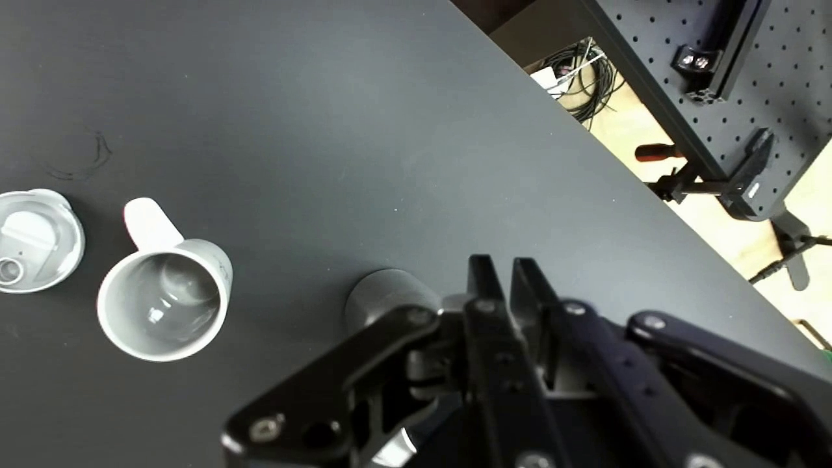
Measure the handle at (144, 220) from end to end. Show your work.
True size: about 4.6 cm
Edges: (129, 201), (165, 248)
Size in pixels = sqrt((165 - 129)^2 + (248 - 201)^2) = 59 px
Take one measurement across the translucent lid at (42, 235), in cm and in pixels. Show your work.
True size: about 8.8 cm
Edges: (42, 189), (42, 289)
Size in pixels = 289 - 189 = 100 px
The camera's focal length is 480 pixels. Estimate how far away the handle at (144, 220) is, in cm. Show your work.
Distance = focal length * true size / size in pixels = 480 * 4.6 / 59 = 37.4 cm
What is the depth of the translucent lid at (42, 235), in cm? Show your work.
Distance = focal length * true size / size in pixels = 480 * 8.8 / 100 = 42.2 cm
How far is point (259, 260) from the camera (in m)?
0.484
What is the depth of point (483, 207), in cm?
54.3
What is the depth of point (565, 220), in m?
0.574
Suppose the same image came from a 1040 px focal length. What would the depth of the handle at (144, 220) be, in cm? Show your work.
Distance = focal length * true size / size in pixels = 1040 * 4.6 / 59 = 81.1 cm
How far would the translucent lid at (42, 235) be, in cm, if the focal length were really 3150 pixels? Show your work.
Distance = focal length * true size / size in pixels = 3150 * 8.8 / 100 = 277.2 cm
